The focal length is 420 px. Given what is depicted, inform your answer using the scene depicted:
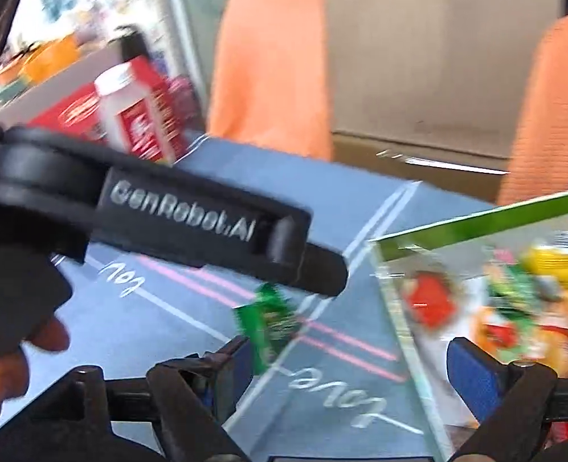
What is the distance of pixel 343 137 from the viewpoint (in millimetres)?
818

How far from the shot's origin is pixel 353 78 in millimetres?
736

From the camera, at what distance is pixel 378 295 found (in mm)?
324

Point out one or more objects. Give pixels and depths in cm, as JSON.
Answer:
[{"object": "small green snack packet", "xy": [268, 319], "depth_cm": 29.1}, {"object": "red label", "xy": [134, 113], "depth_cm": 42.8}]

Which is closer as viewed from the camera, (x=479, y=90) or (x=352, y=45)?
(x=479, y=90)

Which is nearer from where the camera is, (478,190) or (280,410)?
(280,410)

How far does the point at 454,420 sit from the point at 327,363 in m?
0.105

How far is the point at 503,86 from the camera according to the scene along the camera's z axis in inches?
23.22

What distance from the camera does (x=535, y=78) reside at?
473 millimetres

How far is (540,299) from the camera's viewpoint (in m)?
0.230

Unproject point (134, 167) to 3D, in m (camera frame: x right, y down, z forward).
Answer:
(-0.037, -0.015, 0.097)

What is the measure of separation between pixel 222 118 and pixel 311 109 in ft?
0.854

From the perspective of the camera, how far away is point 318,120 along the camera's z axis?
840mm

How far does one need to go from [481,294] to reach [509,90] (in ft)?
1.590

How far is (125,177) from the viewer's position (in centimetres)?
9.6

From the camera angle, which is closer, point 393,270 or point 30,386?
point 393,270

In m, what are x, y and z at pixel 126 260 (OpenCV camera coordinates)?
(-0.165, 0.030, 0.416)

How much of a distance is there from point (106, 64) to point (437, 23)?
50.4 centimetres
